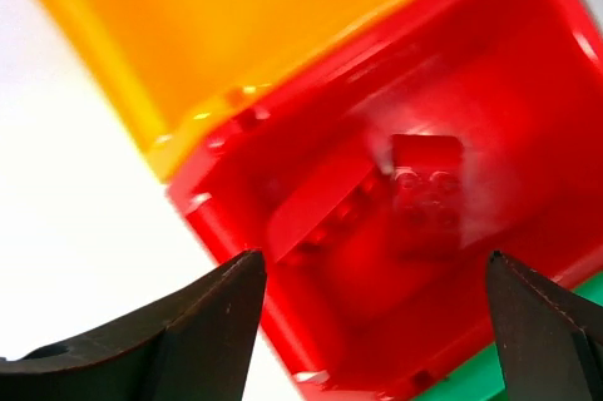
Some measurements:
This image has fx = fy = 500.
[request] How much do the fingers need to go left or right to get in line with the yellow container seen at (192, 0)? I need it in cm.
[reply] left 9.1
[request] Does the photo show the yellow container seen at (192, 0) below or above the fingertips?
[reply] above
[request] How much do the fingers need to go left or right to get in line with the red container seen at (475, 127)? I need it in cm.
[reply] right 5.1
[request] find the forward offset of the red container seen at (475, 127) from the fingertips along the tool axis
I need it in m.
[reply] 0.108
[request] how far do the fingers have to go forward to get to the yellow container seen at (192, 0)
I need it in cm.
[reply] 14.9
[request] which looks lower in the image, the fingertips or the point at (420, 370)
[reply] the point at (420, 370)
